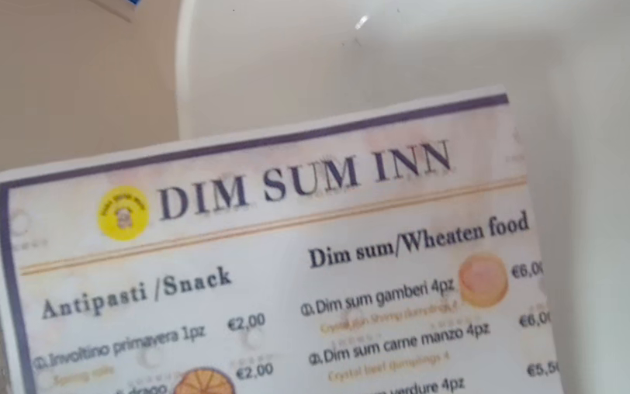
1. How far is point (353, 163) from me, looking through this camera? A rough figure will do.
Approx. 150 mm
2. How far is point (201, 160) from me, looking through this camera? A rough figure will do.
Approx. 152 mm
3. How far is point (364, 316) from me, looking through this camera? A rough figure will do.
Approx. 151 mm
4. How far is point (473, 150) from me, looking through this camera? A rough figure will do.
Approx. 145 mm
